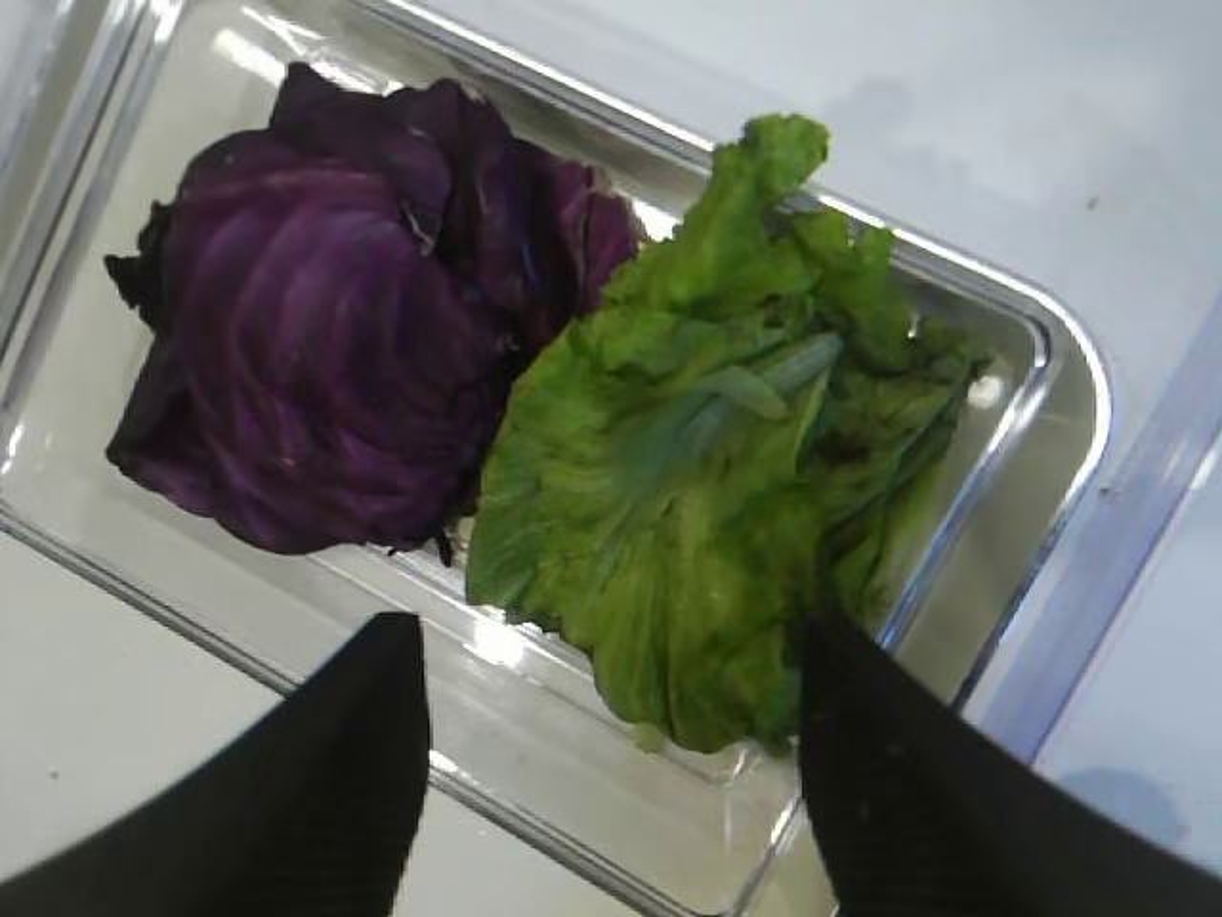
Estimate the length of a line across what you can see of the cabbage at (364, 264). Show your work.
Real span ≈ 12.2 cm
Endpoints: (209, 518), (468, 95)
Span in pixels = √((468 - 209)² + (518 - 95)²) = 496 px
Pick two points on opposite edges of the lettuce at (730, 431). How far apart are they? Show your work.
Real span ≈ 7.6 cm
Endpoints: (586, 316), (891, 559)
Span in pixels = √((891 - 586)² + (559 - 316)²) = 390 px
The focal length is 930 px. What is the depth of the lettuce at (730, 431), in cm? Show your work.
Distance = focal length × real span / span in pixels = 930 × 7.6 / 390 = 18.1 cm
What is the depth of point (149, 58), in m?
0.242
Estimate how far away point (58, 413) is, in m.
0.255
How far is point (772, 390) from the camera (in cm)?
17.9
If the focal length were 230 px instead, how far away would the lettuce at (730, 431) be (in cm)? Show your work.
Distance = focal length × real span / span in pixels = 230 × 7.6 / 390 = 4.5 cm
